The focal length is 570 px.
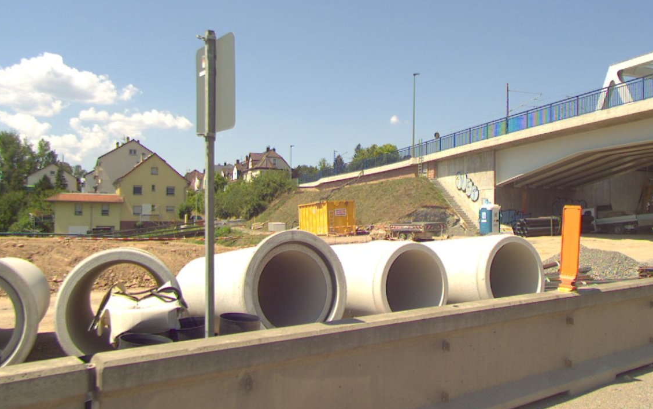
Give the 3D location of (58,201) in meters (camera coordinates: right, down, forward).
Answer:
(-35.88, -0.37, 77.02)

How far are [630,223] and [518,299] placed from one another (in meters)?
39.1

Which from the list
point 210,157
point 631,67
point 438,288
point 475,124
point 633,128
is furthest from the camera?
point 631,67

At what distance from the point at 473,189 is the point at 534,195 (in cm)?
496

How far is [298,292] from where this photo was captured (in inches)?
292

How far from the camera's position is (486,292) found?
706 cm

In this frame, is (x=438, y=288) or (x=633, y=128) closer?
(x=438, y=288)

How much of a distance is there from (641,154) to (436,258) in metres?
41.3

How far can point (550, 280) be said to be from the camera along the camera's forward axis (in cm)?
1325

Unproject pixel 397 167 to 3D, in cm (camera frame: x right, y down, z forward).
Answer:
(744, -374, 6041)

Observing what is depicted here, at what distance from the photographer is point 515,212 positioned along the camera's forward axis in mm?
46450

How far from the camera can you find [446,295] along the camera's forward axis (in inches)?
284

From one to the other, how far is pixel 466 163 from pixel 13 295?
1828 inches

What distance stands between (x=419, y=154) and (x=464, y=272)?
48749 mm

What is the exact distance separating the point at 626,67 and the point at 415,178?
2386 centimetres

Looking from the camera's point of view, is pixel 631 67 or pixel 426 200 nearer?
pixel 426 200

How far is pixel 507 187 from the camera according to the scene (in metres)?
46.0

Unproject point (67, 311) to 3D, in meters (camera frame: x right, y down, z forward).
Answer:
(-4.79, 1.90, 10.62)

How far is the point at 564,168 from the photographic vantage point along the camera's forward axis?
44634mm

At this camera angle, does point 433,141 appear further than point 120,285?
Yes

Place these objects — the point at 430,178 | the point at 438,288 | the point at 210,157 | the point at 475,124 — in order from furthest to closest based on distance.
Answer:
the point at 430,178, the point at 475,124, the point at 438,288, the point at 210,157

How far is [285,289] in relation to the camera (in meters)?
7.75

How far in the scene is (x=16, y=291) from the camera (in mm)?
5836
